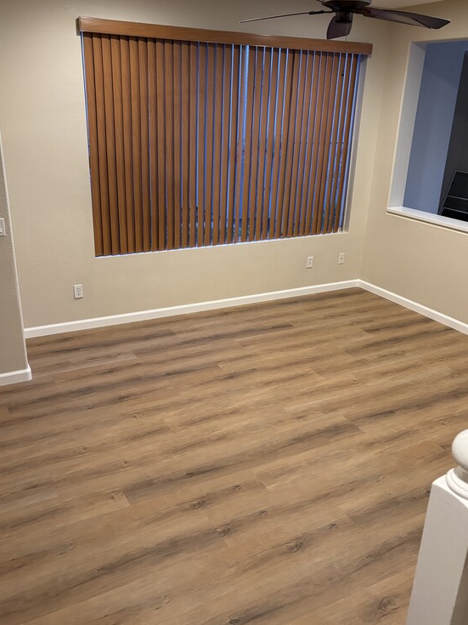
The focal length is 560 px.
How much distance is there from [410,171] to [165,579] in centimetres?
463

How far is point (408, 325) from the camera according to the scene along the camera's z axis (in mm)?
4876

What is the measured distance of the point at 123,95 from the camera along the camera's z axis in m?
4.11

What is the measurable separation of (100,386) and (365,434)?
1.72m

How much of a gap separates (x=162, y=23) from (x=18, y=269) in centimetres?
211

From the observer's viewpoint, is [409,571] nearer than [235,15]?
Yes

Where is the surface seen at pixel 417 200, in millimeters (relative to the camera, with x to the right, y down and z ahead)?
(1897, -1160, 5751)

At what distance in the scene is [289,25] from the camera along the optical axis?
4558mm

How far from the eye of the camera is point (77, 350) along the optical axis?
164 inches

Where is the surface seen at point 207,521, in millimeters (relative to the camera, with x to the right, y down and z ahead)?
(-120, 949, 2527)

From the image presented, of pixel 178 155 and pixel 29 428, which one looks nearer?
pixel 29 428

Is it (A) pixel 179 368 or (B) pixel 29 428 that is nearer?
(B) pixel 29 428

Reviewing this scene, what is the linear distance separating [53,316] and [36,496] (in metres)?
1.99

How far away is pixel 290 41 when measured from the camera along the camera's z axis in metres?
4.55

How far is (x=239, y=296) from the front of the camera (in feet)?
17.0

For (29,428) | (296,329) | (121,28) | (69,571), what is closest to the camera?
(69,571)

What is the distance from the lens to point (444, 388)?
150 inches

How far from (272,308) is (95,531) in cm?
303

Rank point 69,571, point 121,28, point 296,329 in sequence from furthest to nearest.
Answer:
point 296,329 → point 121,28 → point 69,571

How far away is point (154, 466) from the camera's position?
9.51 feet

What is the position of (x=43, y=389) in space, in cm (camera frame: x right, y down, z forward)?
(-124, 50, 362)

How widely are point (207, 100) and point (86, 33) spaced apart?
3.38 ft

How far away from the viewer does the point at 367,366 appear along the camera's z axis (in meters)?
4.10
